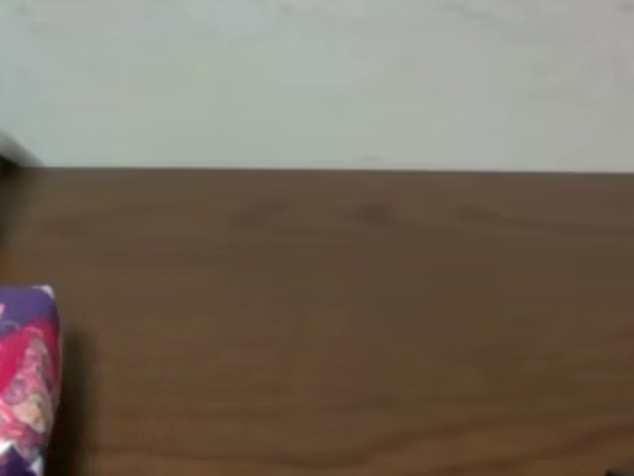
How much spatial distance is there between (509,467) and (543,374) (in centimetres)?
7.5

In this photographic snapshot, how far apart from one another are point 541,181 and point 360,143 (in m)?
0.144

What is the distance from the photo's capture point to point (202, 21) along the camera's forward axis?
0.551 meters

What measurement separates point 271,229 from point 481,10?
224 mm

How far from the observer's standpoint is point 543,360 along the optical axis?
407 mm

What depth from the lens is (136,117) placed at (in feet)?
1.901

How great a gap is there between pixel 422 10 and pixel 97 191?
0.900 feet

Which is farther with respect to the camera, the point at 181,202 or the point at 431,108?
the point at 431,108

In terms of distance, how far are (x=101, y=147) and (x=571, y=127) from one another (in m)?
0.371

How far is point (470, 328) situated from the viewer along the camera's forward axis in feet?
1.405

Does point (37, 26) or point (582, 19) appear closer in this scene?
point (37, 26)

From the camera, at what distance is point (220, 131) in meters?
0.593

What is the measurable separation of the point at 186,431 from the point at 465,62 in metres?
0.374

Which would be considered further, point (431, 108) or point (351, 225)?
point (431, 108)

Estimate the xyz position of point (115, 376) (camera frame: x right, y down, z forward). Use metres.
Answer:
(-0.103, 0.071, 0.367)

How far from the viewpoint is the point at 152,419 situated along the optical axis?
1.120 ft

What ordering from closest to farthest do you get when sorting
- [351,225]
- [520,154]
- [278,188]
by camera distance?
1. [351,225]
2. [278,188]
3. [520,154]

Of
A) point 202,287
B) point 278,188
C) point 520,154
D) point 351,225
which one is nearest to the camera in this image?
point 202,287

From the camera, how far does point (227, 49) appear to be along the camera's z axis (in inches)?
22.18

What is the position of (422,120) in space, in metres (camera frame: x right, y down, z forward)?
(0.079, -0.091, 0.605)

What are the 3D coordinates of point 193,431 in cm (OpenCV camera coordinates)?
(-5.8, 9.0, 33.8)

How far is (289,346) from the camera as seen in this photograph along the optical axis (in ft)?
1.319

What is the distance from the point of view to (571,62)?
0.597 metres
